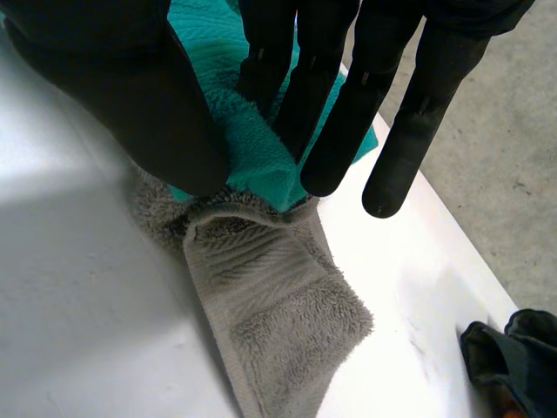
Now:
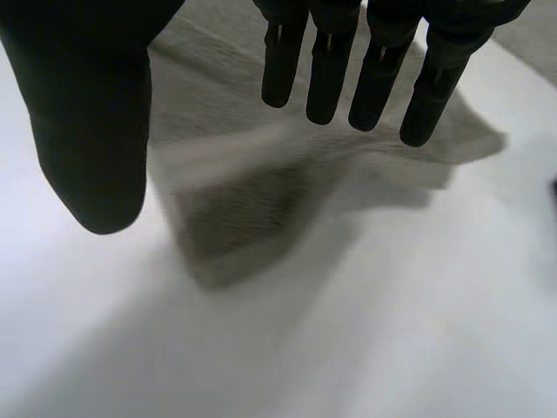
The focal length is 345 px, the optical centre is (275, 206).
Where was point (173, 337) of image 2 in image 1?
out of view
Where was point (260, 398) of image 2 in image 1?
out of view
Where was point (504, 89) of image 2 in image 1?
[429, 211]
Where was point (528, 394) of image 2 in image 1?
out of view
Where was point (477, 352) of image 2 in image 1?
out of view
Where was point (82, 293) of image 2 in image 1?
out of view
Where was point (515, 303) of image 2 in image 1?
out of view
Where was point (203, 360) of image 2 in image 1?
out of view
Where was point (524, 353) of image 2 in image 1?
out of view
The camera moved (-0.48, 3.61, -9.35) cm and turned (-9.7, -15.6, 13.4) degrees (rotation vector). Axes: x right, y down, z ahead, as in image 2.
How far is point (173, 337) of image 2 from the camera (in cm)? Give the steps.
In image 1: out of view, so can't triangulate
Depth by eye ≈ 17.4 cm
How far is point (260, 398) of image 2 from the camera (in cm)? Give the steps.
In image 1: out of view, so can't triangulate
Depth by eye ≈ 17.3 cm
